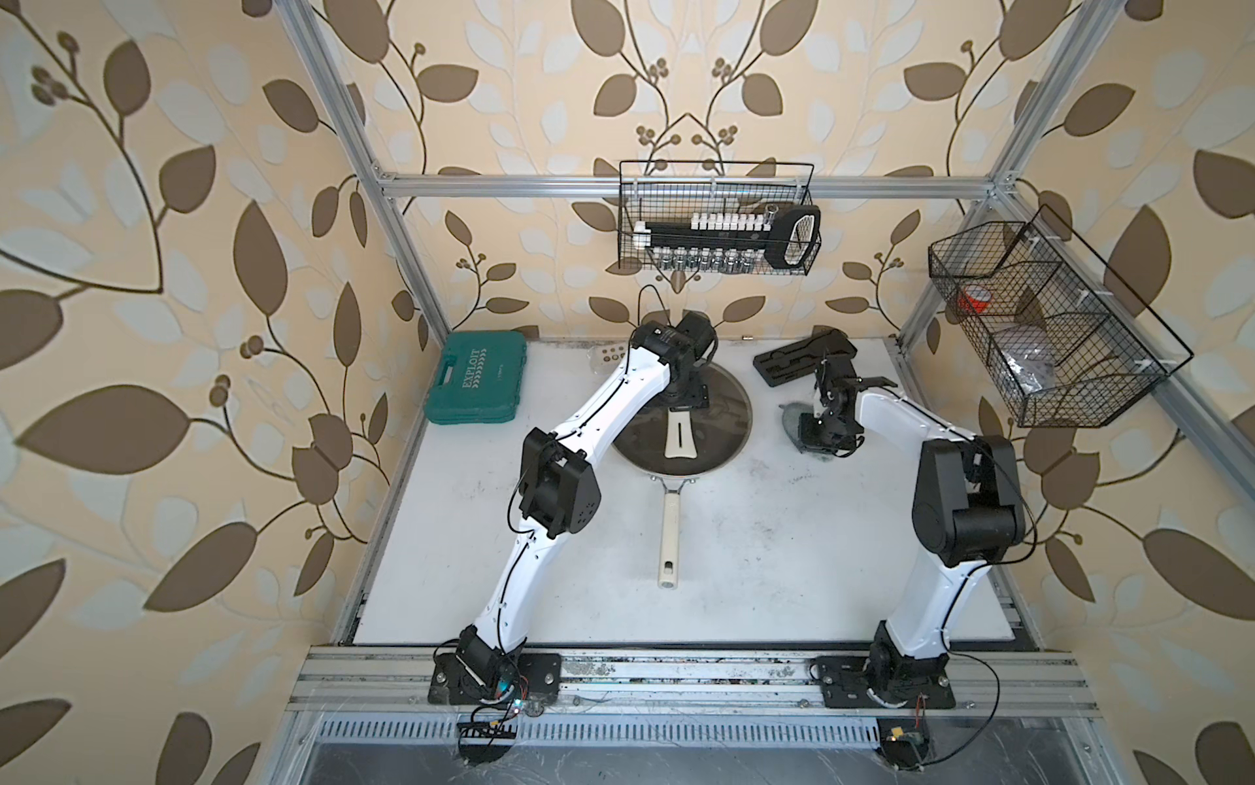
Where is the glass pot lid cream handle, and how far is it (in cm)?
(672, 442), 87.0 cm
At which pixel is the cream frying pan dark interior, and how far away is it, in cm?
(671, 477), 91.0 cm
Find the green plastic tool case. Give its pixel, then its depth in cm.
(482, 374), 109.2 cm
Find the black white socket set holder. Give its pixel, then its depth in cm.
(710, 243), 87.2 cm
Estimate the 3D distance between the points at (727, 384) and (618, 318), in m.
0.34
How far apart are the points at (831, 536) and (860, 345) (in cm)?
52.7
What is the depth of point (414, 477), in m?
0.99
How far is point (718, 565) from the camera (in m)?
0.88
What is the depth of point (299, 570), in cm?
76.0
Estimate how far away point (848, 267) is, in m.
1.10
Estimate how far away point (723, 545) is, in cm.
89.7
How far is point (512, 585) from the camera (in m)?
0.63
